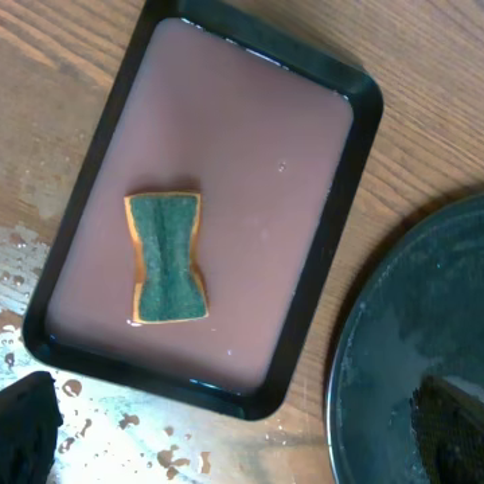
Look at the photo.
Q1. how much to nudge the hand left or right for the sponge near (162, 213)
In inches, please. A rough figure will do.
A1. Left: 2 inches.

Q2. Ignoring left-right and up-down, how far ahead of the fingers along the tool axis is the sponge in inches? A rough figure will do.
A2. About 8 inches.

